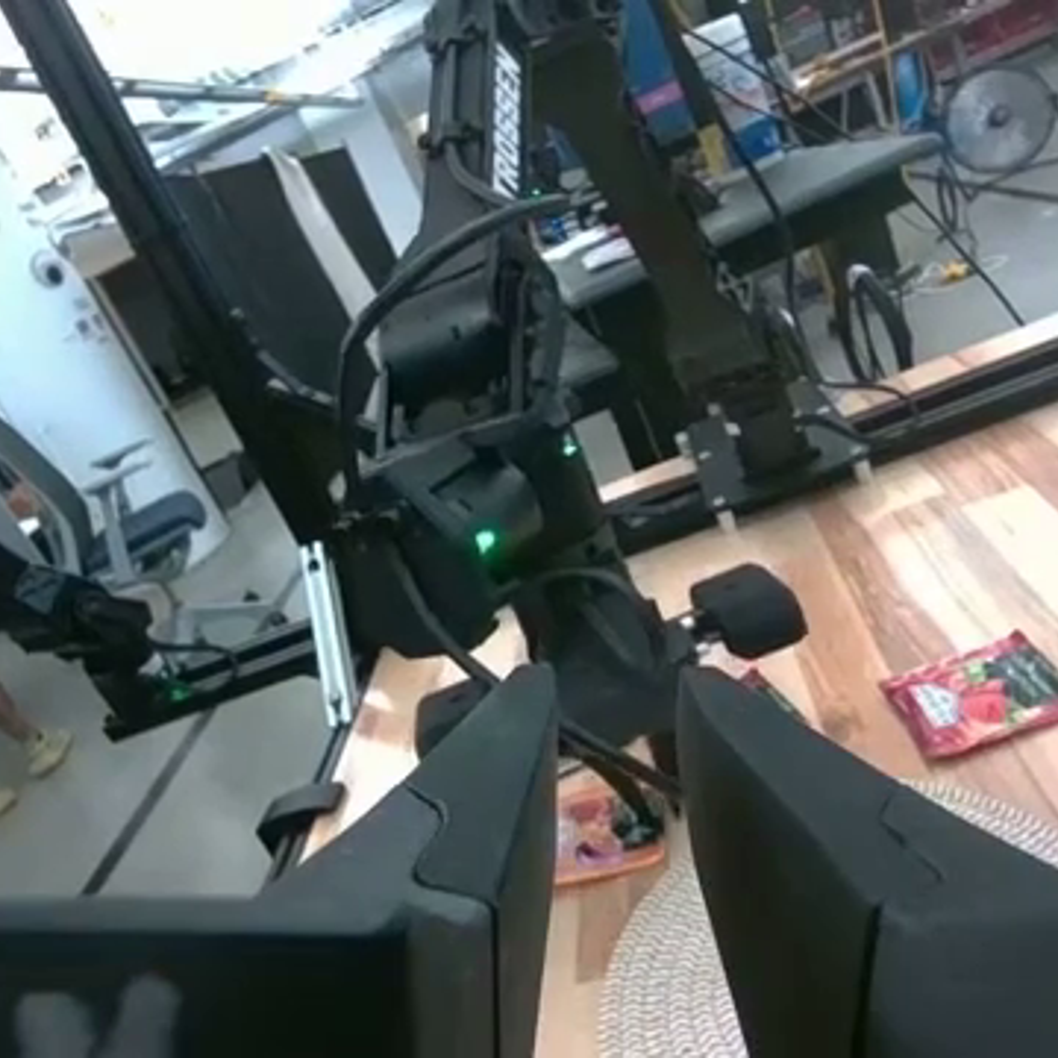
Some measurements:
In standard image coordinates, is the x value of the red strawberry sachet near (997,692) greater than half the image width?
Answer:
yes
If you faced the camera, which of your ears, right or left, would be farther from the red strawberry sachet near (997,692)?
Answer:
right
